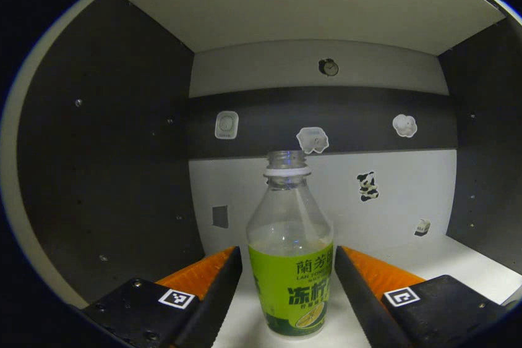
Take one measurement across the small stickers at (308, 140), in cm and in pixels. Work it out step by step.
Actual span ≈ 4.2 cm
Edge pixels: (298, 141), (328, 139)
Span in the image = sqrt((328 - 298)^2 + (141 - 139)^2) = 30 px
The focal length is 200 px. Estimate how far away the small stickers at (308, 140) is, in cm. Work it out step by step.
Depth = focal length * actual span / span in the image = 200 * 4.2 / 30 = 28.0 cm
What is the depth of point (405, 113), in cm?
27.2
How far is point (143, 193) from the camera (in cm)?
17.7
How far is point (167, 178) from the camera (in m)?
0.23
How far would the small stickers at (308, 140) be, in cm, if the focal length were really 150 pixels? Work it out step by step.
Depth = focal length * actual span / span in the image = 150 * 4.2 / 30 = 21.0 cm
